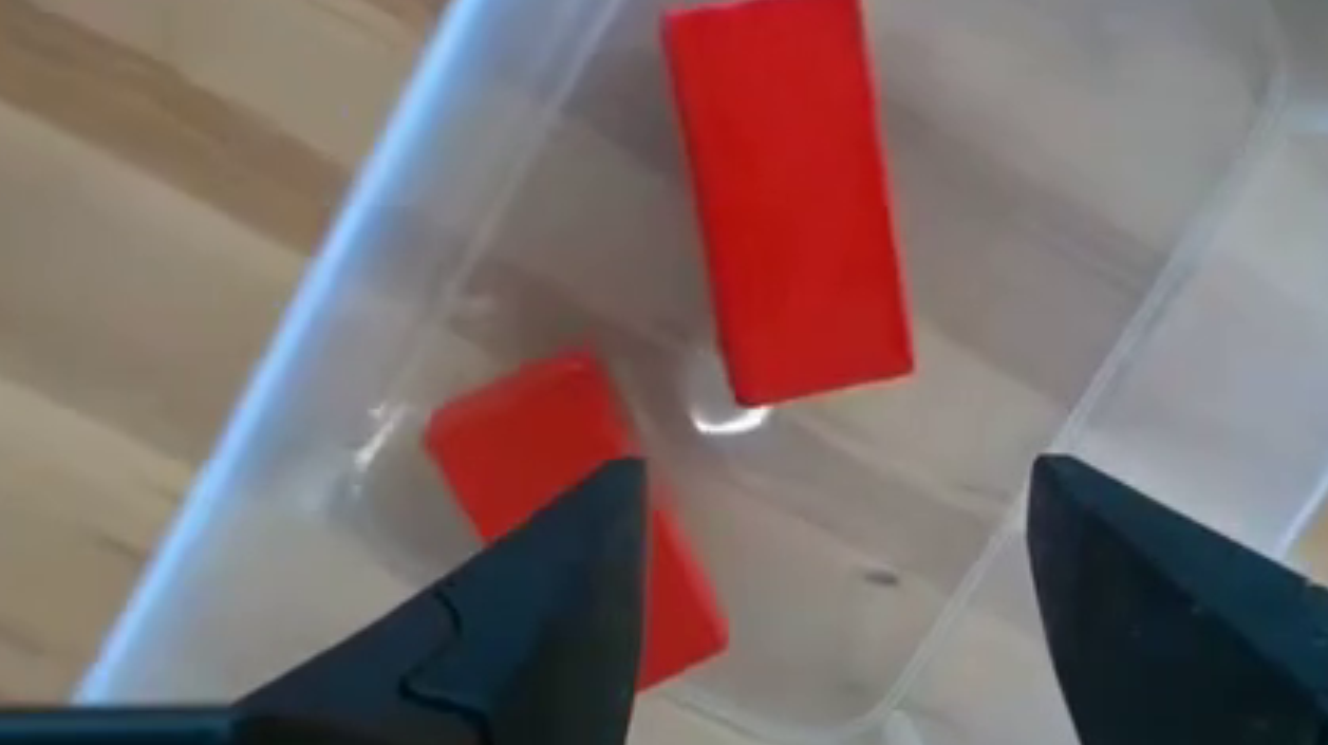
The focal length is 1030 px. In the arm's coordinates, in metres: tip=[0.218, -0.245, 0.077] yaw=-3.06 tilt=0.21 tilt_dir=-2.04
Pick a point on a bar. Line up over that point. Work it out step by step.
Bar: pixel (787, 194)
Going straight down, the gripper lands at: (786, 383)
Gap right in the image ≈ -0.001 m
Gap up in the image ≈ 0.029 m
Image right, in the arm's axes = (cos(yaw), sin(yaw)) = (cos(-3.06), sin(-3.06)) = (-0.997, -0.082)
Image up, in the arm's axes = (-sin(yaw), cos(yaw)) = (0.082, -0.997)
Move = gap right * image right + gap up * image up = -0.001 * (-0.997, -0.082) + 0.029 * (0.082, -0.997) = (0.003, -0.029) m
Goal = tip + move = (0.218, -0.245) + (0.003, -0.029) = (0.221, -0.274) m
Length of the move = sqrt(0.003^2 + (-0.029)^2) = 0.029 m
Already lined up (within 0.02 m)? 0.029 >= 0.02, so no
